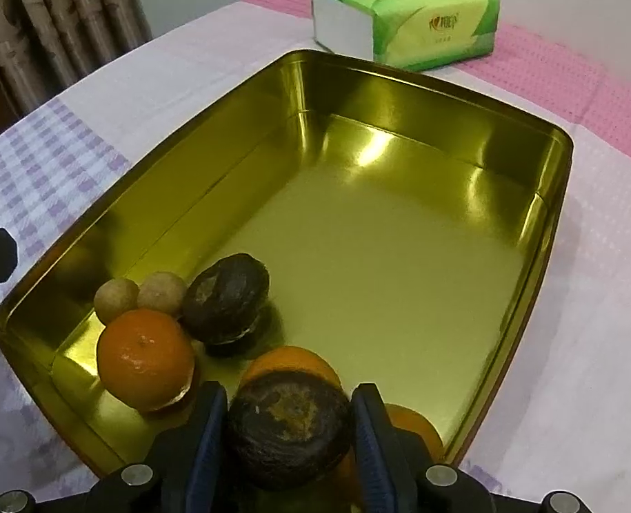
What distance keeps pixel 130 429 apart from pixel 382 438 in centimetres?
12.1

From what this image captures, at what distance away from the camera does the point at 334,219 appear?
22.0 centimetres

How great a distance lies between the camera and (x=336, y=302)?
0.190 metres

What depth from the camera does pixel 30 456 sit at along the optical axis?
15.1cm

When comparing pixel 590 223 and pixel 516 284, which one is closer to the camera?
pixel 516 284

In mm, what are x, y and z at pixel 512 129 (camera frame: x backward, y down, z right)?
(-204, -69, 106)

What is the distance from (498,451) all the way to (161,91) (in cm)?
35.0

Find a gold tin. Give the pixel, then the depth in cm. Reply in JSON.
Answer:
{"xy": [145, 176], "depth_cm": 19.4}

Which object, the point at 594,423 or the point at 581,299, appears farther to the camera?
the point at 581,299

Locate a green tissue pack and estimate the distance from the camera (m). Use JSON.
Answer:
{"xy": [414, 17], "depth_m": 0.272}

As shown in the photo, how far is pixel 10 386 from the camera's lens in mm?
173

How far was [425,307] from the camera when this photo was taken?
0.185 metres

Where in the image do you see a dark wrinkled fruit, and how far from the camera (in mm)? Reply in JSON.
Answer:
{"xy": [226, 299], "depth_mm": 161}

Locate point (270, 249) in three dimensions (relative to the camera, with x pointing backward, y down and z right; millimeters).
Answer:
(-211, -3, -22)

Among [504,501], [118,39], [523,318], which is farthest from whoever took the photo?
[118,39]

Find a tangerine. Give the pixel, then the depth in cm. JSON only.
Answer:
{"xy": [145, 359], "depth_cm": 14.5}

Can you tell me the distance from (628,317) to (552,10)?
1.103 ft

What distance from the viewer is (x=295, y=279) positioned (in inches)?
7.84

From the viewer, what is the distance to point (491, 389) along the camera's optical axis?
0.368ft

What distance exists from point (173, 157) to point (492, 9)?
0.289 metres

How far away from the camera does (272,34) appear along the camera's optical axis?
1.249 ft
